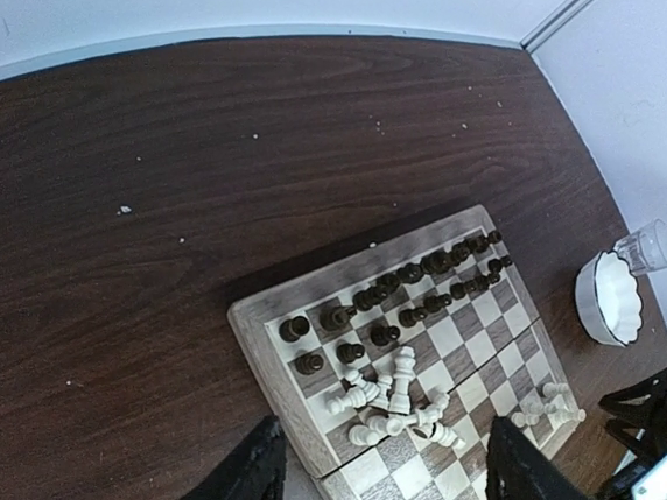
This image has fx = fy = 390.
How far across, left or right, is the white pawn at (353, 398) from the jaws? left 1.0 inches
Project the fingertip-to-white pawn at (353, 398) vector onto the approach axis: how long is it? 5.2 inches
What's the straight-line gap from fingertip to the board at (485, 351)? 11.3 inches
